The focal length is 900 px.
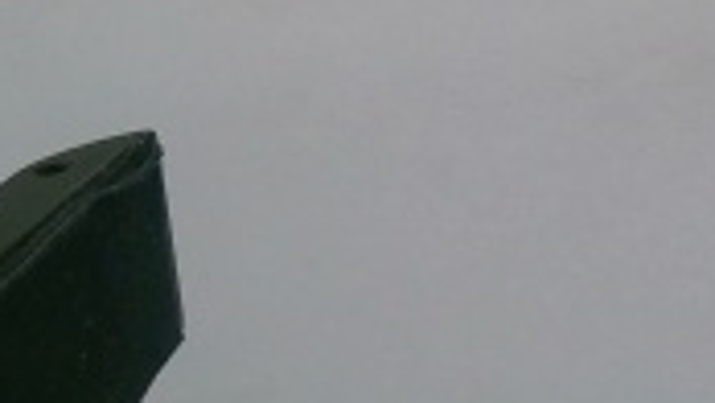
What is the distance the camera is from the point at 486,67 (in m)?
0.36

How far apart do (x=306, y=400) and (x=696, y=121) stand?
0.20 metres

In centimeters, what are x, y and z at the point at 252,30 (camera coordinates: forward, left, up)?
(37.7, 4.1, 7.0)

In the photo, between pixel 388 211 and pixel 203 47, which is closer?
pixel 388 211

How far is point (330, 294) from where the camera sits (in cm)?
24.1

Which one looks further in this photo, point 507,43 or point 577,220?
point 507,43

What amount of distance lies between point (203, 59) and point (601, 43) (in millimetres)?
168

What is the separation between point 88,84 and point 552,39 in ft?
0.62

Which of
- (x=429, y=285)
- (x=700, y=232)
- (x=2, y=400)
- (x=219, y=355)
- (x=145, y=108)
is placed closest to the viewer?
(x=2, y=400)

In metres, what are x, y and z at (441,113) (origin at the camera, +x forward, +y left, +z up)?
(0.324, -0.031, 0.032)

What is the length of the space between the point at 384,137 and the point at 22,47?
14.3 cm

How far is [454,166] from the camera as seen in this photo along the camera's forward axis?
11.59 inches

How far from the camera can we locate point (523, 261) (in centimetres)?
25.4

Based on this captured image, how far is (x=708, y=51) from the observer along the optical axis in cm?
38.0

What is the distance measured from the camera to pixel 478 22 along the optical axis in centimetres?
39.4

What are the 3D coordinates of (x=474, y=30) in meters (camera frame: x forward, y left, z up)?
(0.385, -0.052, 0.075)

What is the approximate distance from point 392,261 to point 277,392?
5.6cm

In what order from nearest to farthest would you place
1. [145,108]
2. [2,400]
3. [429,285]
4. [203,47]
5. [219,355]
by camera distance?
1. [2,400]
2. [219,355]
3. [429,285]
4. [145,108]
5. [203,47]

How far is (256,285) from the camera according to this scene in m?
0.24

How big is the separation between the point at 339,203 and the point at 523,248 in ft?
0.19

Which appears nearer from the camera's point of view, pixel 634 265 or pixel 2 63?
pixel 634 265

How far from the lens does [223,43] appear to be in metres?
0.37

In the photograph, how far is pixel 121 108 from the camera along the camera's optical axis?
0.32 metres
